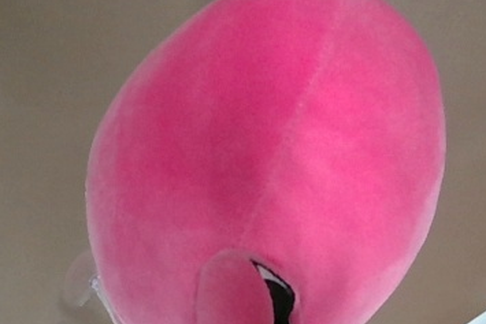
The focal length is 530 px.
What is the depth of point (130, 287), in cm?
16.7
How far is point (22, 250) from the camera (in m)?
0.826
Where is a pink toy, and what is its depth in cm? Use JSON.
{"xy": [269, 149], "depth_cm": 17.0}
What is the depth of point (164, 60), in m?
0.195
